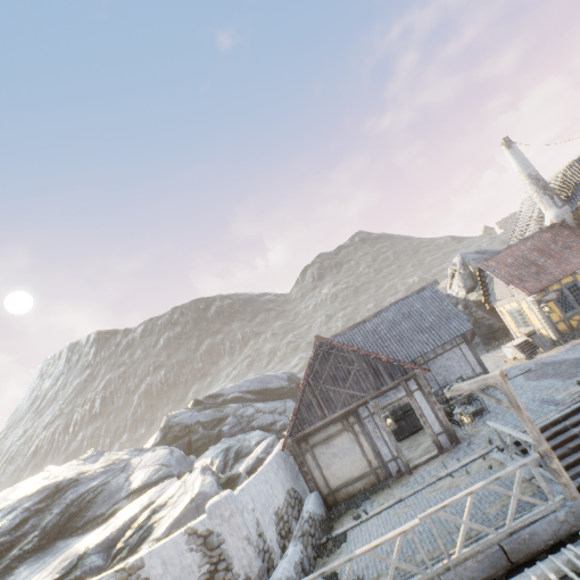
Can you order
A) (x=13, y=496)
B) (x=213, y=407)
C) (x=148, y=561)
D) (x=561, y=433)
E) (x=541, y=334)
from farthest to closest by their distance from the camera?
(x=213, y=407)
(x=13, y=496)
(x=541, y=334)
(x=561, y=433)
(x=148, y=561)

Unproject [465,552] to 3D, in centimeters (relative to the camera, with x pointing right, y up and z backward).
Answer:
(375, -558, -775)

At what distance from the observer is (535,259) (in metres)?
20.6

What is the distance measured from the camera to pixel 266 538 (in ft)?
34.0

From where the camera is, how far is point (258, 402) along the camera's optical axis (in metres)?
33.2

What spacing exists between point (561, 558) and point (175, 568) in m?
8.69

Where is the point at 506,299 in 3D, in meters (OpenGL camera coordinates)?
(13.18, -0.60, -21.66)

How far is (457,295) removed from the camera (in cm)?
2979

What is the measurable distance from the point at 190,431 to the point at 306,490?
18.9 m

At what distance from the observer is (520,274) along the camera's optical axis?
66.9 feet

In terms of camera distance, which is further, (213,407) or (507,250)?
(213,407)

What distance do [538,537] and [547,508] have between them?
60cm

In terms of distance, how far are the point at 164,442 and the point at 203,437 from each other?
402 cm

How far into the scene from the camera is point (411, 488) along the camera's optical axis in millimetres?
12325

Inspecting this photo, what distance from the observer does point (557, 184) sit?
24.4m

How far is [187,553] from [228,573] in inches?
45.5

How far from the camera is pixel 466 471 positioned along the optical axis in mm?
11162

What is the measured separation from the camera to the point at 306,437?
1427cm

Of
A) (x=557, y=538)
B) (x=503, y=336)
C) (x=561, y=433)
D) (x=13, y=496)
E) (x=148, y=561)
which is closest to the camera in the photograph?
(x=557, y=538)

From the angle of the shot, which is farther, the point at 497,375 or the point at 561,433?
the point at 561,433

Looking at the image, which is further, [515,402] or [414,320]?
[414,320]

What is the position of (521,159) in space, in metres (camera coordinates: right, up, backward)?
(14.96, 8.38, -22.76)

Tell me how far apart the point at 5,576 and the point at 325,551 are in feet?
47.8
